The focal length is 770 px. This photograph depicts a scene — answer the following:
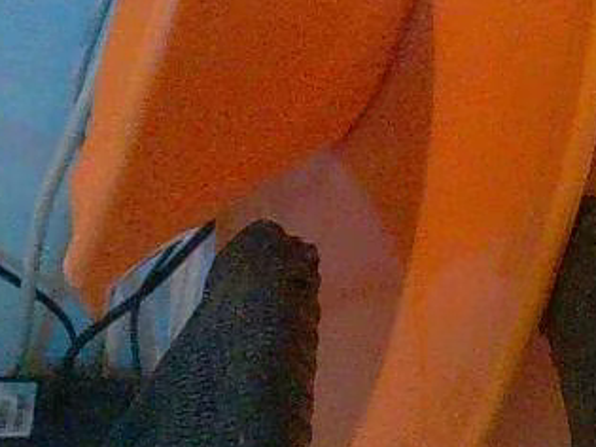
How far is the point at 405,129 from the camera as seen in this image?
0.150 meters

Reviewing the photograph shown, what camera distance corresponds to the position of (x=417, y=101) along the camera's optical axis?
0.147 m

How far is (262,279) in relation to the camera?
8.4cm

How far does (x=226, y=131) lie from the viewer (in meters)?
0.133

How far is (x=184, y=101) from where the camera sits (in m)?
0.119

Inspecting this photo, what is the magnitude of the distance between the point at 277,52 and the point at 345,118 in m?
0.035

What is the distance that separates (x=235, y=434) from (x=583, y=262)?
44 mm

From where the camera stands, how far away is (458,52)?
0.133 meters

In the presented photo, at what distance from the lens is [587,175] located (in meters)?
0.089

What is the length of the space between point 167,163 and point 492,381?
0.064m

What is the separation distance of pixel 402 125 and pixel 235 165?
0.035 metres

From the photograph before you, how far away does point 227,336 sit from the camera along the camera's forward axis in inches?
2.97

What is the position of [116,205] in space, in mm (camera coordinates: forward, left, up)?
(130, 30, 3)

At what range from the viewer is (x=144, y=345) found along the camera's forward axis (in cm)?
41.8

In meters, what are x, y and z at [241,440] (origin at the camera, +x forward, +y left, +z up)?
(0.066, 0.005, -0.018)

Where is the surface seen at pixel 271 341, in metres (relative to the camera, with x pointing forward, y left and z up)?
(0.076, 0.002, -0.012)

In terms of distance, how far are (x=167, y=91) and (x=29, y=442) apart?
316 millimetres
